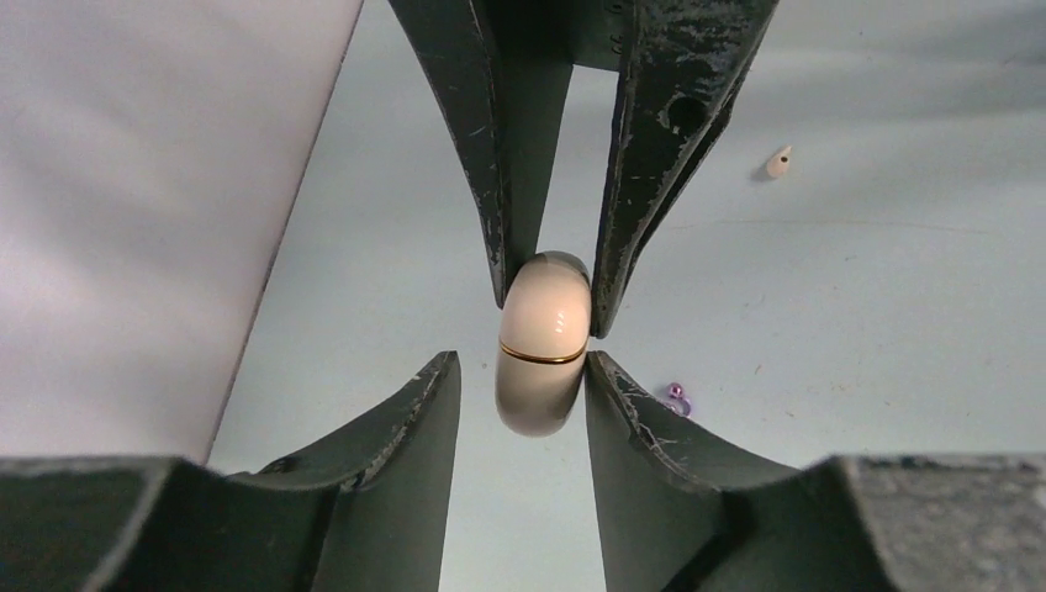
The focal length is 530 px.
[INFO] required jaw opening for the cream-white earbud at pixel (547, 313): 2 cm
[INFO] the cream-white earbud at pixel (547, 313) actual length: 5 cm
[INFO] the cream-white earbud at pixel (547, 313) distance to camera: 13 cm
